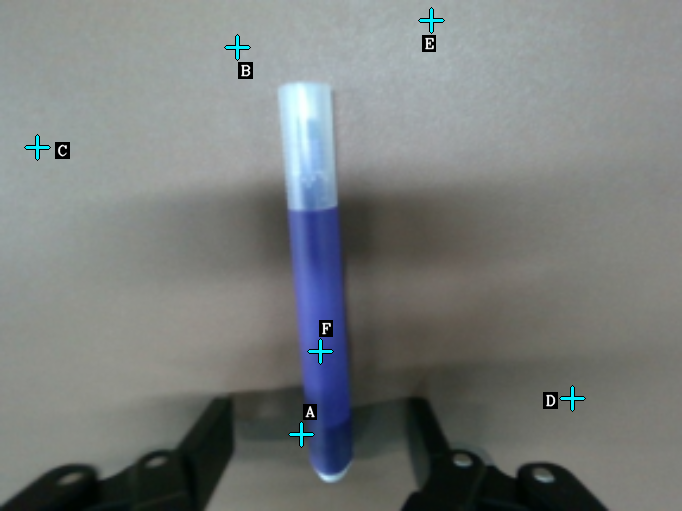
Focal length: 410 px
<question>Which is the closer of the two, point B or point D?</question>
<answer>point B</answer>
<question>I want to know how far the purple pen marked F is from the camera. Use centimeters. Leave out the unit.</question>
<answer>13.4</answer>
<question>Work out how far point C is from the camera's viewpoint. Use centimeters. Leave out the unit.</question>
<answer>13.1</answer>
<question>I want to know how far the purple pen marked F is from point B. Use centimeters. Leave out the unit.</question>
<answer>9.6</answer>
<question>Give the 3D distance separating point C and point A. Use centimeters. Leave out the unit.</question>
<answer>13.2</answer>
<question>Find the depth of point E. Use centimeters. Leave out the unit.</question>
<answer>11.6</answer>
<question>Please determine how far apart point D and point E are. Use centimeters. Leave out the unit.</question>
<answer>13.1</answer>
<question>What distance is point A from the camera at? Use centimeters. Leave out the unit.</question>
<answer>15.3</answer>
